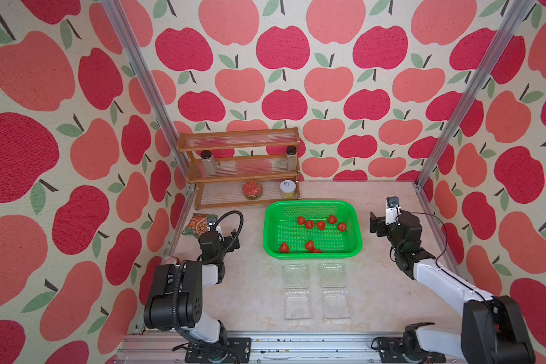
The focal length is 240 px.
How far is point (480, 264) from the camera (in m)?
0.81
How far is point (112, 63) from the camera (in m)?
0.72
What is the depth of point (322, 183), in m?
1.24
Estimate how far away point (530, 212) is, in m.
0.68
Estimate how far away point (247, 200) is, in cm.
114.8
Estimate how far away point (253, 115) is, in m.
1.00
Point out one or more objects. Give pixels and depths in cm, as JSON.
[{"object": "red gold round tin", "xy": [252, 189], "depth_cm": 113.8}, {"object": "spice jar on shelf", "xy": [291, 155], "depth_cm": 100.2}, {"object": "left spice jar", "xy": [207, 156], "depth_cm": 98.3}, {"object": "wooden shelf rack", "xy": [227, 168], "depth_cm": 116.8}]
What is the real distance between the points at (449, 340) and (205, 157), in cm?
97.9
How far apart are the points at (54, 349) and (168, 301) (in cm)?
36.5
